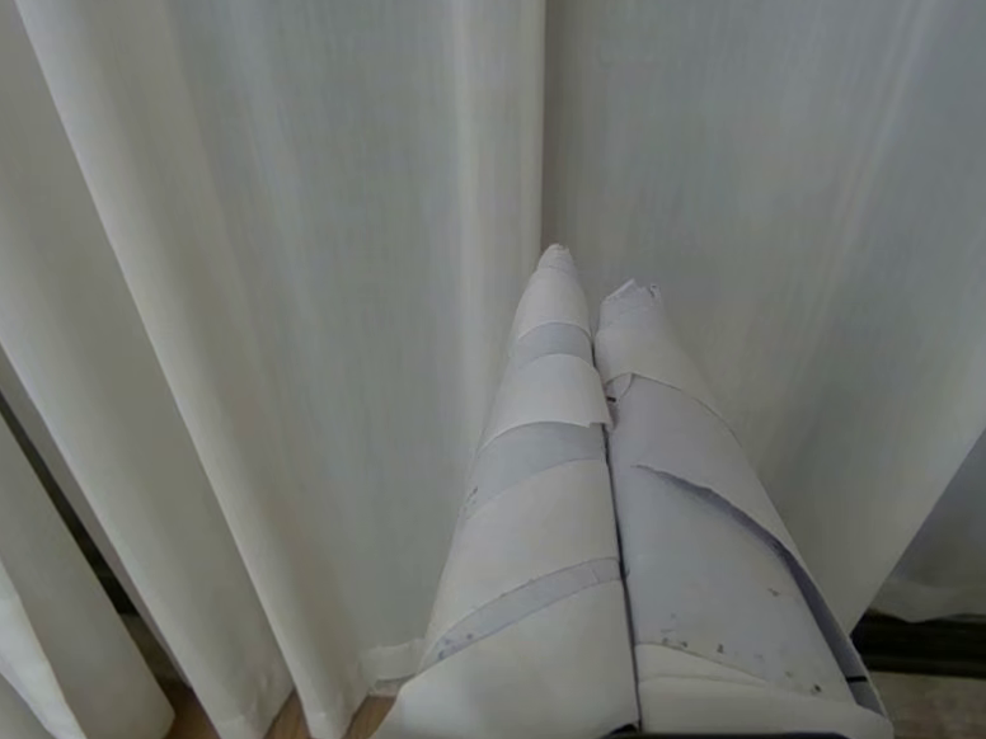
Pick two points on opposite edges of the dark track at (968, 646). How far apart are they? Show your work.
Physical size ≈ 7.3 cm
Edges: (966, 677), (970, 617)
Size in pixels = sqrt((970 - 966)^2 + (677 - 617)^2) = 60 px
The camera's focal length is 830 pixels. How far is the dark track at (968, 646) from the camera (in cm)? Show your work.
Distance = focal length * physical size / size in pixels = 830 * 7.3 / 60 = 101.0 cm
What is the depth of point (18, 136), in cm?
49.3
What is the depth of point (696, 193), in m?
0.558
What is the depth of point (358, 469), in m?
0.780
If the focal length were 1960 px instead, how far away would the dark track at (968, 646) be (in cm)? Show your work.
Distance = focal length * physical size / size in pixels = 1960 * 7.3 / 60 = 238.5 cm
